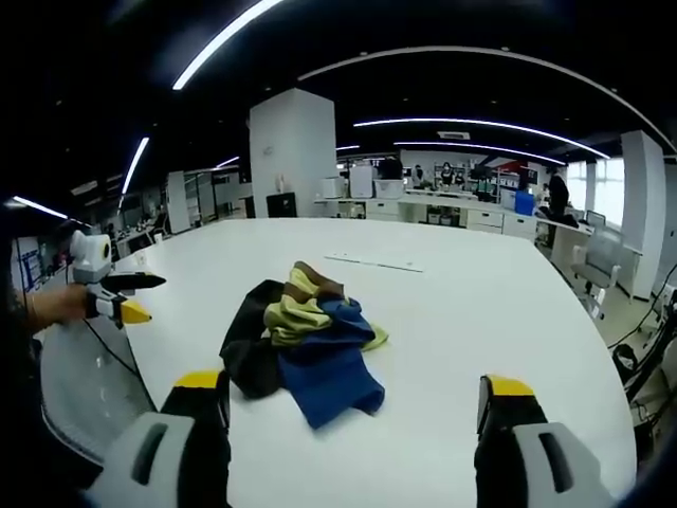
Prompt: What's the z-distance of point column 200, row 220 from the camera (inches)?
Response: 204.0 inches.

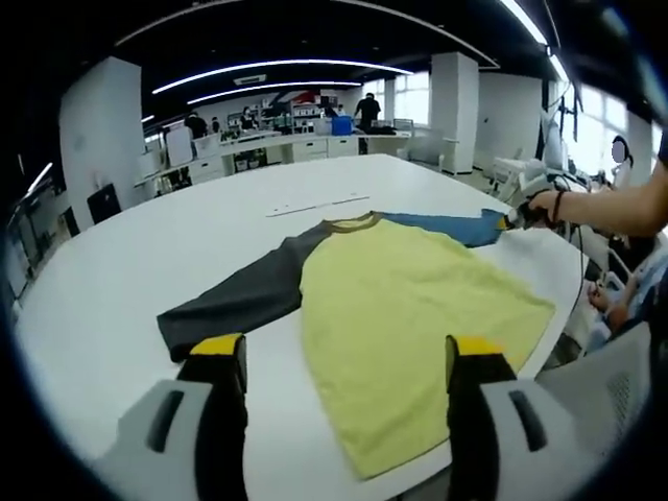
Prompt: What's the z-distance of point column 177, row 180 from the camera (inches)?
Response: 104.7 inches.

